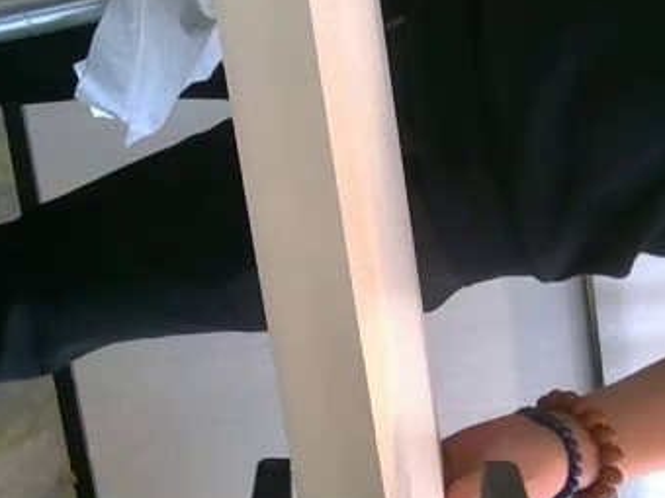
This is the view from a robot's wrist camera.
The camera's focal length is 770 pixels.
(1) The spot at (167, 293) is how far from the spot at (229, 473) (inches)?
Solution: Roughly 34.4 in.
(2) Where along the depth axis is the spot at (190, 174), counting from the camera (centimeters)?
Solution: Its depth is about 63.5 cm.
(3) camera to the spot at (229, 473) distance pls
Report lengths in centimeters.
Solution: About 142.3 cm from the camera.
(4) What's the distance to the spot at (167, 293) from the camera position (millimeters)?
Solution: It's about 638 mm away.
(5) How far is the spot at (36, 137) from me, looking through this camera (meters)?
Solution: About 1.449 m from the camera.
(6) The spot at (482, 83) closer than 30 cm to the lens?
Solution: no
